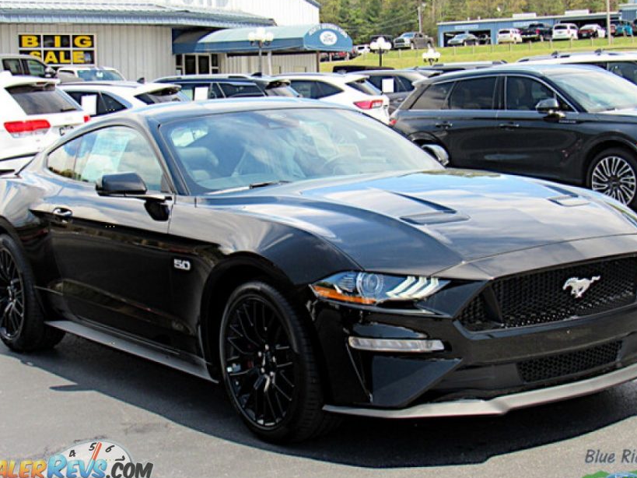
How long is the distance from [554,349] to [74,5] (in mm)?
36339

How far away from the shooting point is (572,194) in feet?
17.5

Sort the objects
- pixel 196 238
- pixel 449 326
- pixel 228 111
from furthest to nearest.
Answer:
pixel 228 111, pixel 196 238, pixel 449 326

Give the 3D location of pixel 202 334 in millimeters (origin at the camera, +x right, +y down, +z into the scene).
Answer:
(-562, 462, 5103)

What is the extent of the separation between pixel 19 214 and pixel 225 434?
2494 mm

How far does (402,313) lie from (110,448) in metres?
1.59

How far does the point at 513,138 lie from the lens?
13.2m

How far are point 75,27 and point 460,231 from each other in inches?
1443

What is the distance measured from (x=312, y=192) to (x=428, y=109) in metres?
9.49

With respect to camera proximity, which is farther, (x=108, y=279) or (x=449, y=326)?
(x=108, y=279)

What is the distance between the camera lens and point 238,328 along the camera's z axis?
4.84 metres

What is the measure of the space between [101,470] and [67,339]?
2.74 meters

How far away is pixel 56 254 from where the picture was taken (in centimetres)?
629

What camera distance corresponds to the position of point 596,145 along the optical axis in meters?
12.4

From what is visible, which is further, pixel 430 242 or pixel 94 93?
pixel 94 93

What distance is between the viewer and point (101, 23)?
1528 inches

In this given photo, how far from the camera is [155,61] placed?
41465 mm

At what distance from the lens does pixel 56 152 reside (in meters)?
6.89

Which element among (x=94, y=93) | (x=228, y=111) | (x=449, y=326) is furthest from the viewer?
(x=94, y=93)

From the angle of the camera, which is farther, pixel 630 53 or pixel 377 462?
pixel 630 53

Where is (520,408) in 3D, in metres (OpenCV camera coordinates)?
(0.82, 0.69, 4.27)

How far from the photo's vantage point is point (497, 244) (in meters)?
4.45

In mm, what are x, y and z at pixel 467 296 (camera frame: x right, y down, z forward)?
(602, 234, 4237)
